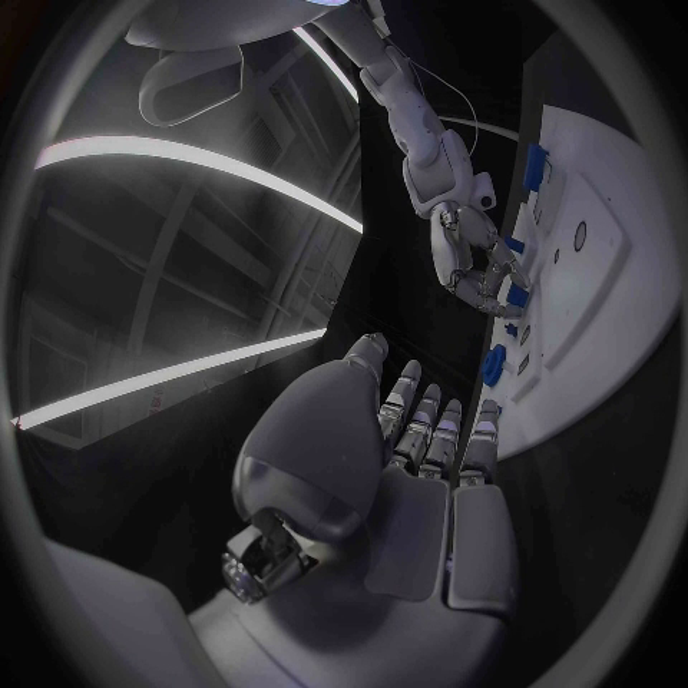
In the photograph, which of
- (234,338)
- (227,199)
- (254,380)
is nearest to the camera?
(254,380)

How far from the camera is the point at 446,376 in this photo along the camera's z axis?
1186 millimetres

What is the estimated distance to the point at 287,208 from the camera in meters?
2.27

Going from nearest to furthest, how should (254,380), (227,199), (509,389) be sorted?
(509,389) < (254,380) < (227,199)

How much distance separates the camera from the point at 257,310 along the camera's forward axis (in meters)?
2.44

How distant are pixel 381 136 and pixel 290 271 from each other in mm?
1728

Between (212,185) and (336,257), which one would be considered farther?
(336,257)

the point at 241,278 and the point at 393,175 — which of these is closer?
the point at 393,175

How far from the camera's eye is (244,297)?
2.24m

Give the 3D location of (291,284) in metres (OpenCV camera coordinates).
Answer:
(-0.742, -0.661, 2.521)

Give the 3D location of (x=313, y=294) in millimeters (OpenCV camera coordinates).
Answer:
(-528, -647, 3010)

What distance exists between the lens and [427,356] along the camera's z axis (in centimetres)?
128.3

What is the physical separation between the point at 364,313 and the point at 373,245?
577 millimetres

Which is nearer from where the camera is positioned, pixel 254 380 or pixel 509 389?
pixel 509 389

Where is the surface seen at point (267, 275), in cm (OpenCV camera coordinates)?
(-105.1, -73.9, 239.2)

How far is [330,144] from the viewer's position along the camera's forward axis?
2414 millimetres

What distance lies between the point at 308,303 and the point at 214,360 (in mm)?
1804

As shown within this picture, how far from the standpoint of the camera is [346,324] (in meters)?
1.66

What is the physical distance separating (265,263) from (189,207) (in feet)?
3.60

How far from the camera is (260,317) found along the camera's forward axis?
2512 mm

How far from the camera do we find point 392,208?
4.698ft

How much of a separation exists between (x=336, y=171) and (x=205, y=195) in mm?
1974

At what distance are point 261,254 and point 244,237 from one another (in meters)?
0.30
